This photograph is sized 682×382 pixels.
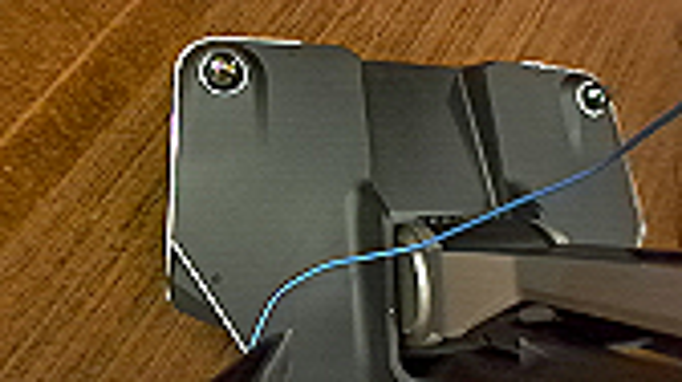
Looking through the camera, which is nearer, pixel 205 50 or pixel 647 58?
pixel 205 50

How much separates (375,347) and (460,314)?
117 millimetres

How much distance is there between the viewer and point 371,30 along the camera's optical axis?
0.801 meters

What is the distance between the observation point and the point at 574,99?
21.89 inches

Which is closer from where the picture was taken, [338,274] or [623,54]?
[338,274]

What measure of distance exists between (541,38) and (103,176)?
101.7 cm

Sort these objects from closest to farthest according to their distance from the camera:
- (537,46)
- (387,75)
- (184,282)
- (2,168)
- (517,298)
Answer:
(517,298)
(184,282)
(387,75)
(2,168)
(537,46)

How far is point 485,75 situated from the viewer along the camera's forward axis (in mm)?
534

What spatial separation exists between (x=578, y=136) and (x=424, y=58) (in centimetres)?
39.0

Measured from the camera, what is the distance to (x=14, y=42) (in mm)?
635

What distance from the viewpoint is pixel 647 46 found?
3.256 ft

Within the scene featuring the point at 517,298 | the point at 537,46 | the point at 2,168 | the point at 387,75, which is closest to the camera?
the point at 517,298

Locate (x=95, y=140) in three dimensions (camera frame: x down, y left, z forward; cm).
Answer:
(-9.0, 43.1, 64.7)

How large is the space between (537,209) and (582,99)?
20.0cm

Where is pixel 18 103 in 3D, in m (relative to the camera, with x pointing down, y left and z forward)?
(-0.149, 0.550, 0.627)

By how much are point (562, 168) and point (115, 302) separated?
73.9 cm

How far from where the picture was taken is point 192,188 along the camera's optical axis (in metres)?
0.398

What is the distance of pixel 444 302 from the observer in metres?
0.334

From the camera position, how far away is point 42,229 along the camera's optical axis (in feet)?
2.002

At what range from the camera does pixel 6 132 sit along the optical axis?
2.030ft

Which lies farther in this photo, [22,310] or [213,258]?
[22,310]

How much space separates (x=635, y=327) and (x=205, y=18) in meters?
0.777

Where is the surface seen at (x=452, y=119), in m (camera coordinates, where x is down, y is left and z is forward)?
(-0.102, -0.160, 0.528)
